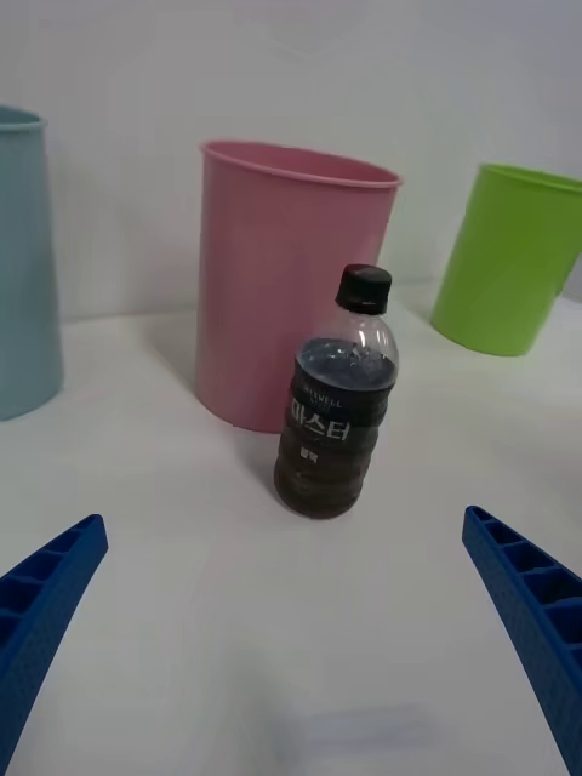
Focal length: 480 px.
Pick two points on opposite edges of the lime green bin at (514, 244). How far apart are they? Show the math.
True span ≈ 26.8 cm
Edges: (484, 352), (542, 173)
Span in pixels = √((542 − 484)² + (352 − 173)²) = 188 px
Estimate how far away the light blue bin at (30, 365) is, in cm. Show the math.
True span ≈ 23.7 cm
Edges: (31, 114), (31, 410)
Span in pixels = 410 − 114 = 296 px
Depth = focal length × true span / span in pixels = 480 × 23.7 / 296 = 38.4 cm
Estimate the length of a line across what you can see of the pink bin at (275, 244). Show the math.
True span ≈ 26.7 cm
Edges: (261, 431), (303, 150)
Span in pixels = √((303 − 261)² + (431 − 150)²) = 284 px
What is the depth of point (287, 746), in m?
0.222
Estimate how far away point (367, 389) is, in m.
0.297
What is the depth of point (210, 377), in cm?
43.5
